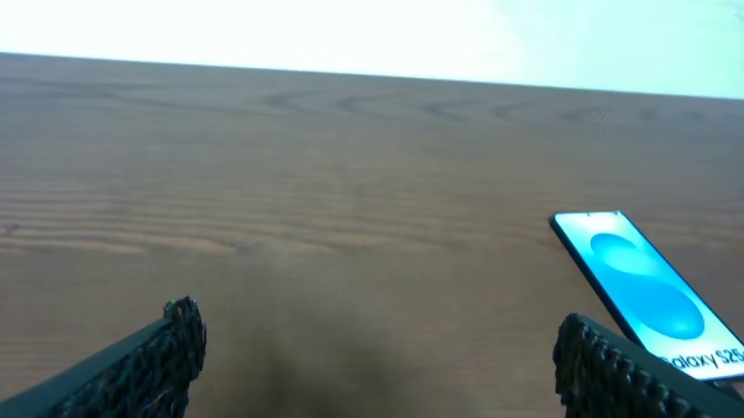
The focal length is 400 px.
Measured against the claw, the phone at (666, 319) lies right.
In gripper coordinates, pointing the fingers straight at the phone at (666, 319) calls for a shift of 20.4 centimetres right and 13.1 centimetres down.
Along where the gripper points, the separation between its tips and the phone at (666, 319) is 14.5 centimetres.
